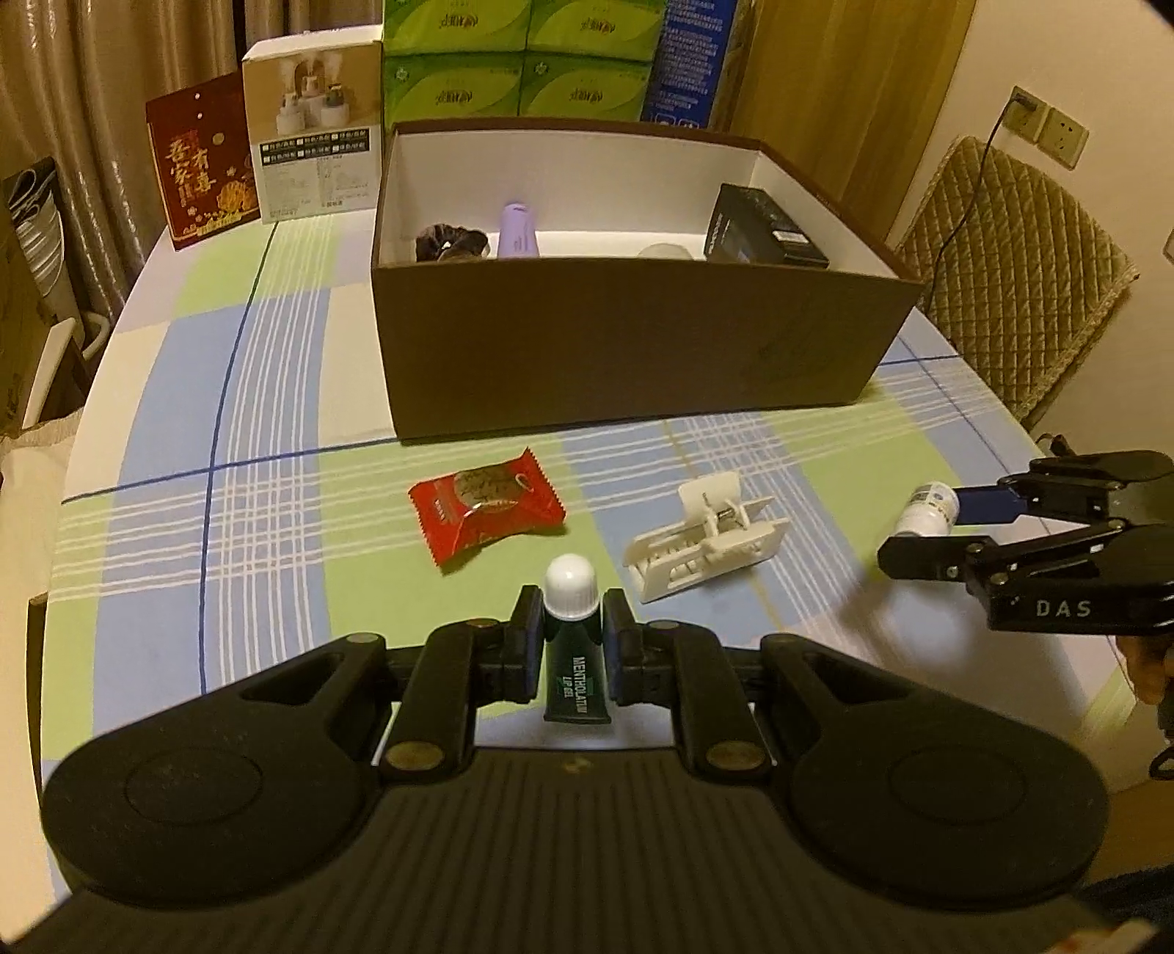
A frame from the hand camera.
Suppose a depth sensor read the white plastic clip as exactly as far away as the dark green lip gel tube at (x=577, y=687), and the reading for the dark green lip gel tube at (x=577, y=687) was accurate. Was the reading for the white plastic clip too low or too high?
too low
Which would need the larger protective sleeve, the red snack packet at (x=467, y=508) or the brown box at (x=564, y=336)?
the brown box
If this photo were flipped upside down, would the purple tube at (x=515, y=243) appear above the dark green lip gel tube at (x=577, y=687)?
no
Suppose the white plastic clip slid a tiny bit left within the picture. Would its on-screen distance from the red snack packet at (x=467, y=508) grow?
no
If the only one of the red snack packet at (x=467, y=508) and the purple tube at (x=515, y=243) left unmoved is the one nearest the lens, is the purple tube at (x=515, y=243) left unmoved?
no
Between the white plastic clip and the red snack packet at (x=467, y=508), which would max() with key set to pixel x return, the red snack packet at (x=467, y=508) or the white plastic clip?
the white plastic clip
